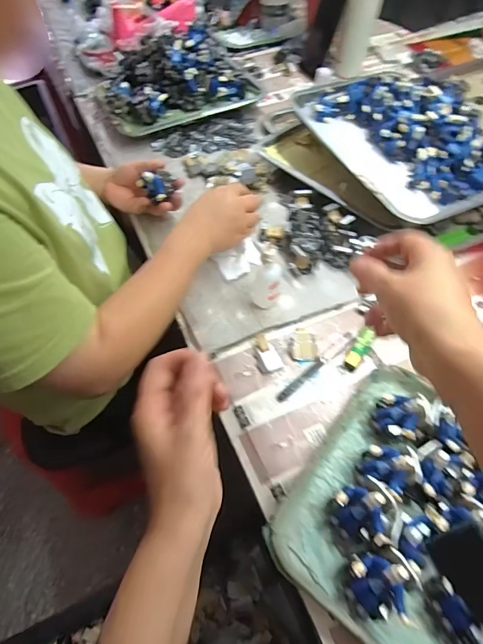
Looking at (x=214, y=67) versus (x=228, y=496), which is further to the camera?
(x=214, y=67)

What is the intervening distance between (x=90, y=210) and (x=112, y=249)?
7.1 cm

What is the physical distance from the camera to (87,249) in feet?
1.554

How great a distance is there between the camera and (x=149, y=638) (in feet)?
0.731

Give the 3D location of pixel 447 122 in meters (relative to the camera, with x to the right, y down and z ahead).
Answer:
(0.317, -0.307, 0.591)

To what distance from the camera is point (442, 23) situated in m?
0.990

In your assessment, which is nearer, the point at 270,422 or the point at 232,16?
the point at 270,422

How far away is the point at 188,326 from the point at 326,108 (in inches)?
18.15

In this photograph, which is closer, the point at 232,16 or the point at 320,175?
the point at 320,175

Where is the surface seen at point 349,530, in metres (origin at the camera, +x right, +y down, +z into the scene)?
(0.101, 0.194, 0.358)

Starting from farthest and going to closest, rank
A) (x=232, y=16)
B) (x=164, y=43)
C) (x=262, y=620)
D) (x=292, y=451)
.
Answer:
(x=232, y=16), (x=164, y=43), (x=262, y=620), (x=292, y=451)

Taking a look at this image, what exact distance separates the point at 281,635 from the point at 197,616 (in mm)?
115

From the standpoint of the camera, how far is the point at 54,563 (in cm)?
97.5

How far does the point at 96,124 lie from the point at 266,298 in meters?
0.542

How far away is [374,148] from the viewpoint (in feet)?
2.133

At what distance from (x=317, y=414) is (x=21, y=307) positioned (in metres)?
0.331

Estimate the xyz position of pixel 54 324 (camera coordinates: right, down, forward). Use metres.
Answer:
(-0.182, 0.003, 0.374)

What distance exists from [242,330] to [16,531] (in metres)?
0.927

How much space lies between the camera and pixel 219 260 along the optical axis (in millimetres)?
575

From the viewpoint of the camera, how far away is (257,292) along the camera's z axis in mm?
534

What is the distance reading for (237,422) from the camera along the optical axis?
17.64 inches

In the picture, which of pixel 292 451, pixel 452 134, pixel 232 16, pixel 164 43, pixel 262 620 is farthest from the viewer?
pixel 232 16

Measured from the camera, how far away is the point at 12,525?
3.357 ft
